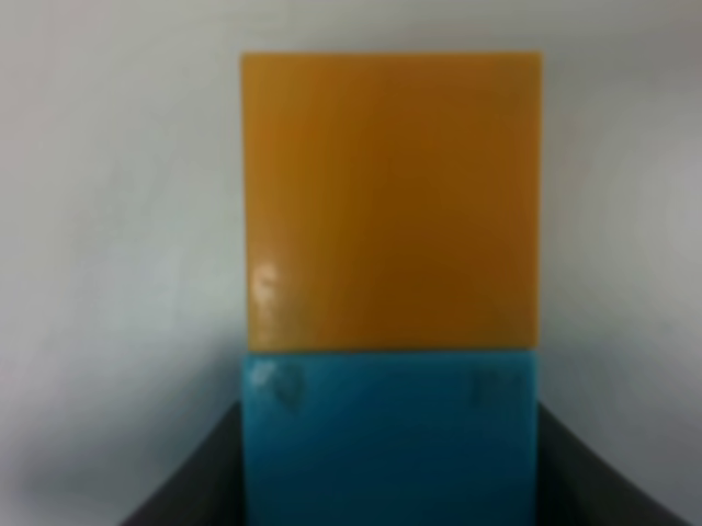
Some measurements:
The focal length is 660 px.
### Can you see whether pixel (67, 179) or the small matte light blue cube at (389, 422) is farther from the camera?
pixel (67, 179)

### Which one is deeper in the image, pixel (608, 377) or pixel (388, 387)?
pixel (608, 377)

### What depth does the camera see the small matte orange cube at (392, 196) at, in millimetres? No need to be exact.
95

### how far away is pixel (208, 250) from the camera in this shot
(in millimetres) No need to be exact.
123

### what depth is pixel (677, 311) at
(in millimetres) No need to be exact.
123

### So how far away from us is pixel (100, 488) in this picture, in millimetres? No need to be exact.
104

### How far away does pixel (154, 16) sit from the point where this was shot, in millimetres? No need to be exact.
121

